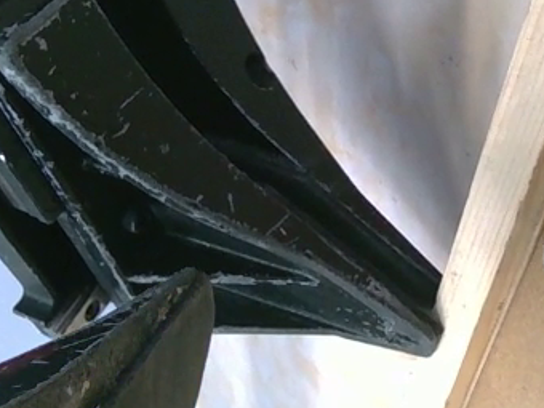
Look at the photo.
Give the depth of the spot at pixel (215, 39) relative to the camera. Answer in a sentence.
The spot at pixel (215, 39) sits about 15.7 cm away.
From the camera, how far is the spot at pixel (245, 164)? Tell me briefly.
Roughly 16.8 cm from the viewpoint.
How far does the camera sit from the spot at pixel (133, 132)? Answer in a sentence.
I'd estimate 14.3 cm.
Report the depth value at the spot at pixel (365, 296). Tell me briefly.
16.4 cm or so.
